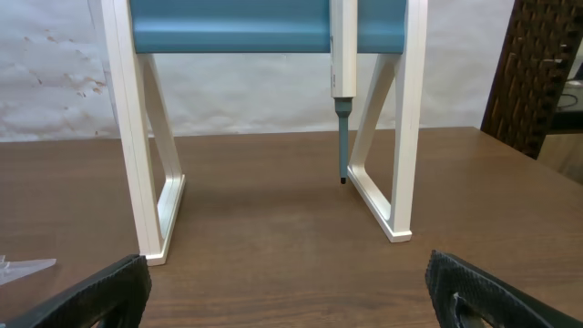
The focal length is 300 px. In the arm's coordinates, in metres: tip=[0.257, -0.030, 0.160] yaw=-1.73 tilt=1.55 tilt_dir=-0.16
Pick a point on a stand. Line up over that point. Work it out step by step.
Stand: pixel (127, 137)
Going straight down, the gripper lands: below the picture
Offset right in the picture ≈ -0.150 m
Offset up in the picture ≈ 0.179 m
Picture right, in the arm's axes = (cos(yaw), sin(yaw)) = (cos(-1.73), sin(-1.73)) = (-0.159, -0.987)
Picture up, in the arm's axes = (-sin(yaw), cos(yaw)) = (0.987, -0.159)
Move = offset right * picture right + offset up * picture up = -0.150 * (-0.159, -0.987) + 0.179 * (0.987, -0.159) = (0.201, 0.120) m
New position = tip + move = (0.257, -0.030) + (0.201, 0.120) = (0.458, 0.090) m
Distance to move = sqrt(0.201^2 + 0.120^2) = 0.234 m
Lined up before moving (within 0.02 m)? 0.234 >= 0.02, so no
